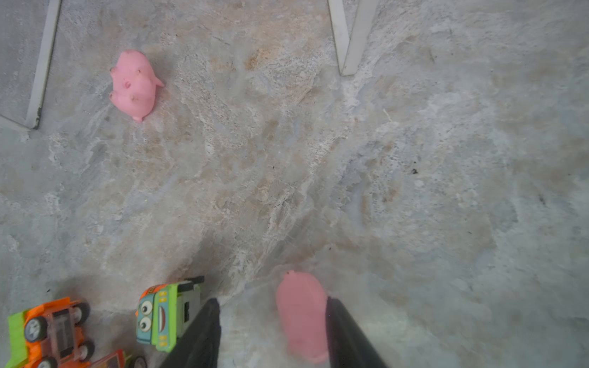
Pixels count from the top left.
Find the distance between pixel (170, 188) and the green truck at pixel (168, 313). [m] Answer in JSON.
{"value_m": 0.090}
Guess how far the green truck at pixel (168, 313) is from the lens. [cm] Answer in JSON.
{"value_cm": 11.7}
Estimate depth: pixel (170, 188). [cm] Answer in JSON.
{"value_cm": 17.7}
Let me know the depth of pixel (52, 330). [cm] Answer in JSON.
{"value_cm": 13.5}
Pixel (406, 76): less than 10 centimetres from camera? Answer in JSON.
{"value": false}
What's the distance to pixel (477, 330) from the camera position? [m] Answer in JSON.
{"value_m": 0.156}
